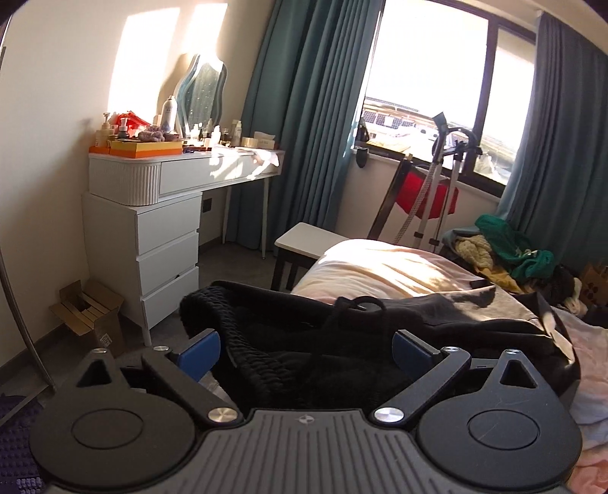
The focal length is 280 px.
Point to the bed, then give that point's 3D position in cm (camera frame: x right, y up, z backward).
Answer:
(384,269), at (19.1, -1.3, -68.7)

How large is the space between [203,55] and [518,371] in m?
1.69

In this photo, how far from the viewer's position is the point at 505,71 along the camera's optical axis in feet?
4.31

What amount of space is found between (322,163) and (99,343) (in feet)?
5.37

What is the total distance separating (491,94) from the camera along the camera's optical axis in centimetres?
143.5

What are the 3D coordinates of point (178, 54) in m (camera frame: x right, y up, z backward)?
(-0.656, 1.070, -1.031)

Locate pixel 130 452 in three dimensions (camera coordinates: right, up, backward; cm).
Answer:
(-3.8, -4.1, -4.2)

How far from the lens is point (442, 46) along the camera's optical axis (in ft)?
4.77

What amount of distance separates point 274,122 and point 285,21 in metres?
0.84

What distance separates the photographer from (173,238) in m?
1.05

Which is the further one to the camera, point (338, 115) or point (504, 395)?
point (338, 115)

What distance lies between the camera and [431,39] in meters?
1.46

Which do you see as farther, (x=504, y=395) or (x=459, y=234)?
(x=459, y=234)

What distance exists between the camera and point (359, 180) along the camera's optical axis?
187.3 cm

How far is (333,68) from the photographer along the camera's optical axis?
155.3cm

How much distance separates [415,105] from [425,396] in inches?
85.63

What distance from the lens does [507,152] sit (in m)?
1.53

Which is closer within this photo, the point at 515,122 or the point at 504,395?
the point at 504,395
